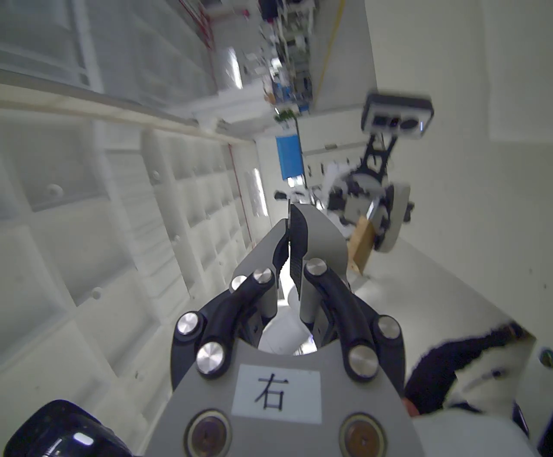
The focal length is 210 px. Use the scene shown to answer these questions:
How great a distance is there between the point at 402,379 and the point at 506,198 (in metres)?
0.39

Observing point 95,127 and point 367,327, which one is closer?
point 367,327

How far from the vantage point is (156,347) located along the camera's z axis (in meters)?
3.13

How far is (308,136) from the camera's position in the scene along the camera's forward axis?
7.676 ft

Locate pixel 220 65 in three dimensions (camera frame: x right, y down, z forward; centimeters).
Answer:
(-178.5, -457.2, 623.1)

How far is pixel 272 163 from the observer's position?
6.29 metres

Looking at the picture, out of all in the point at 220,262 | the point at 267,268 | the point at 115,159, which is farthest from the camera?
the point at 220,262

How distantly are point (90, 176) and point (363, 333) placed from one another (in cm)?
356.7

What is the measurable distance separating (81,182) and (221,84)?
5.32 meters

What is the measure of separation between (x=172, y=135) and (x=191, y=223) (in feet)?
6.07

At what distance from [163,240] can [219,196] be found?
2472 millimetres

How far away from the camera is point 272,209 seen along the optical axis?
255.43 inches

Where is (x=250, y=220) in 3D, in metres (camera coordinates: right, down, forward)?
(-0.909, 0.163, 6.829)

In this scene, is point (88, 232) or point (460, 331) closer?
point (460, 331)

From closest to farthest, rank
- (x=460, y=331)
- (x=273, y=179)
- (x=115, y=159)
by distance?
(x=460, y=331) → (x=115, y=159) → (x=273, y=179)

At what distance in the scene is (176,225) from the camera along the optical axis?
401.7 centimetres

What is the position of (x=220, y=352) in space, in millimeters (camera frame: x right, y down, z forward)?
(-18, 43, 63)

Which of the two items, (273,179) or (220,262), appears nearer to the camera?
(220,262)

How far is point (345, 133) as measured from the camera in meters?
2.28

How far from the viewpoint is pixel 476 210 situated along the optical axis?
0.35 meters

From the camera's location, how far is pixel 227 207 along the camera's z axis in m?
5.97

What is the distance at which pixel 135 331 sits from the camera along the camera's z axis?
2911 millimetres

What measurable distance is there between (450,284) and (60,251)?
12.948ft
